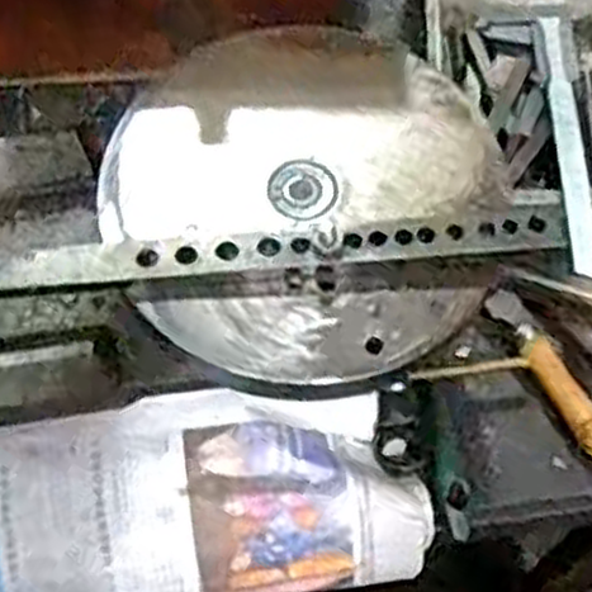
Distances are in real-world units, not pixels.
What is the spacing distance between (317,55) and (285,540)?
0.819ft

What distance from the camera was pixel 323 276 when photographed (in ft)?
1.490

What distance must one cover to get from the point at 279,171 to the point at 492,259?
0.108 meters

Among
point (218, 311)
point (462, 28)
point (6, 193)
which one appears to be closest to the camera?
point (218, 311)

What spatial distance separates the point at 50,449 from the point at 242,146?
18.8cm

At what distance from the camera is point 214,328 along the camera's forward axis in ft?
1.487

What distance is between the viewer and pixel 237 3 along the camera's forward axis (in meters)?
0.597

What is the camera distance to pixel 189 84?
51.0 centimetres

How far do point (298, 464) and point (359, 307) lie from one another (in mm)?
115

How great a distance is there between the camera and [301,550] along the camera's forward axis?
1.737 ft

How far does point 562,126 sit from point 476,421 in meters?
0.183

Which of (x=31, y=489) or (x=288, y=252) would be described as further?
(x=31, y=489)

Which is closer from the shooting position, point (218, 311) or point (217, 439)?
point (218, 311)

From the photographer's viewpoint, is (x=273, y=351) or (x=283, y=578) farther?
(x=283, y=578)

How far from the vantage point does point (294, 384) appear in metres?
0.443

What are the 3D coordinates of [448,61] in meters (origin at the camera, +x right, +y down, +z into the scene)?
(0.097, -0.151, 0.673)

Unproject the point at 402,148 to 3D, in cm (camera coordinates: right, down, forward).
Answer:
(5.0, -7.0, 49.4)

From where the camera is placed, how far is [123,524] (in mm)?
525

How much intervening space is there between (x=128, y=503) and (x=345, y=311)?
166mm

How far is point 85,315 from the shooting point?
493mm

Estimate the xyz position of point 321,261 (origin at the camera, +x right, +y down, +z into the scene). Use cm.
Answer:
(1.1, -1.5, 45.3)

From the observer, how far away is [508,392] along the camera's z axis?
1.909 ft

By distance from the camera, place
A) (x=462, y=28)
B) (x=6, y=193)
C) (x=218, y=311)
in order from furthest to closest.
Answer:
(x=462, y=28) > (x=6, y=193) > (x=218, y=311)
